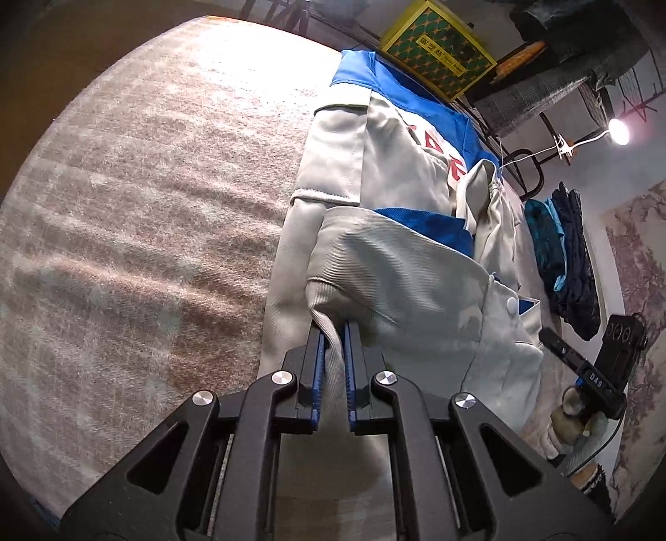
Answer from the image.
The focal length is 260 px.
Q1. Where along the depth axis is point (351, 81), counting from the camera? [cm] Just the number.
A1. 23

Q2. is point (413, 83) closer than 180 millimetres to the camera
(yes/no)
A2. No

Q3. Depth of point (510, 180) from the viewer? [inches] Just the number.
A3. 41

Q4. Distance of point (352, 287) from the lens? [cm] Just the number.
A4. 12

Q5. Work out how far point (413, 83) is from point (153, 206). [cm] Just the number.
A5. 48

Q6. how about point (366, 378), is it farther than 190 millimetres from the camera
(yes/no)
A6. No

